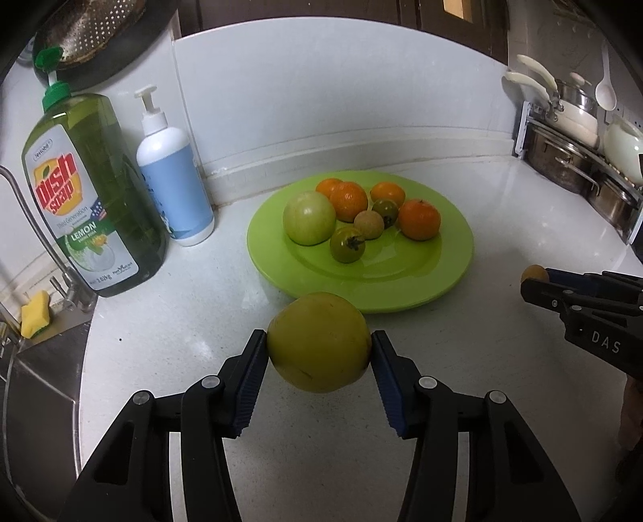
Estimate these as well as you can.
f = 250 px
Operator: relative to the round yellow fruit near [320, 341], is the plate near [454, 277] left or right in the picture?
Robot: right
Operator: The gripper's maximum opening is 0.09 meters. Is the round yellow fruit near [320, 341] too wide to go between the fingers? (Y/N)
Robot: N
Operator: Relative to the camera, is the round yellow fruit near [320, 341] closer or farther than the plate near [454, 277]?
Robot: closer
